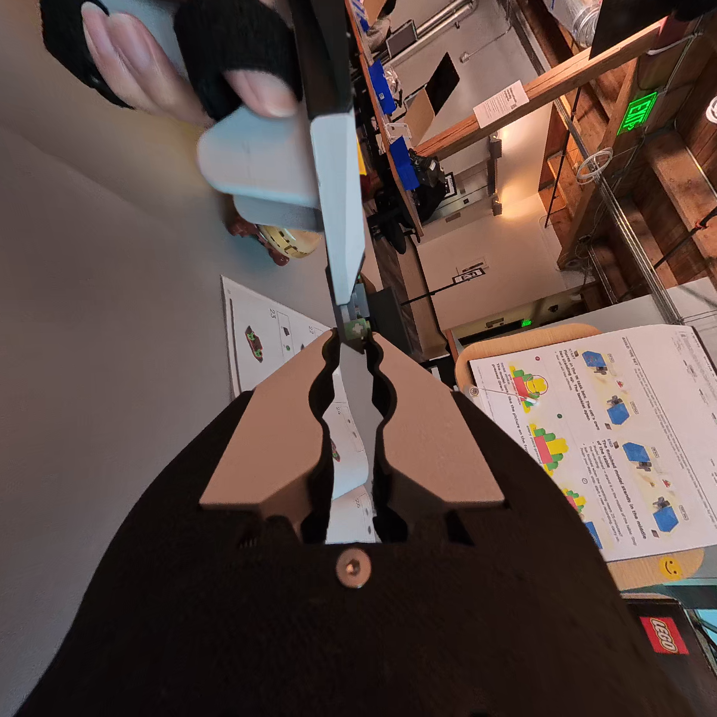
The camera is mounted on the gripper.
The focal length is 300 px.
Q: Estimate the distance between the camera and point (557, 478). Use m.
A: 0.403
Q: point (57, 402) vs point (275, 53), which is further away
A: point (57, 402)
Q: Estimate the distance between the camera and point (382, 83). Use m.
A: 2.324
Q: How far is point (311, 96) from me, looking through this camera in m?
A: 0.097
Q: please estimate depth for point (658, 309)
Use m.
A: 3.672
Q: From the camera, how far is point (147, 257) in m?
A: 0.188
